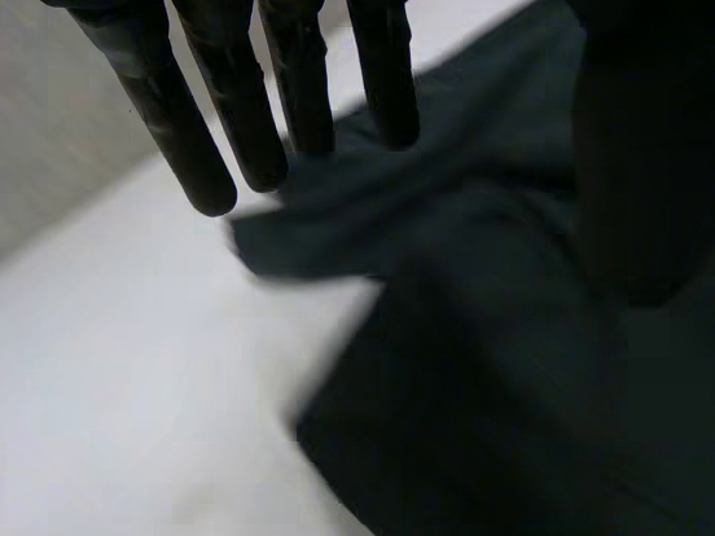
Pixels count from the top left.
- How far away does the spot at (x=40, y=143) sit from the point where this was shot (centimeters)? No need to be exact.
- 64 centimetres
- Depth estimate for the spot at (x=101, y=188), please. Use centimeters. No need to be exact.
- 69 centimetres
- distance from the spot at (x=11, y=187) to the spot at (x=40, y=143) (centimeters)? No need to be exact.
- 7 centimetres
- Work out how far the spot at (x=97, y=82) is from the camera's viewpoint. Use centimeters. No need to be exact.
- 64 centimetres
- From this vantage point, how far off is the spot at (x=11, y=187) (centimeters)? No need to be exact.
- 64 centimetres
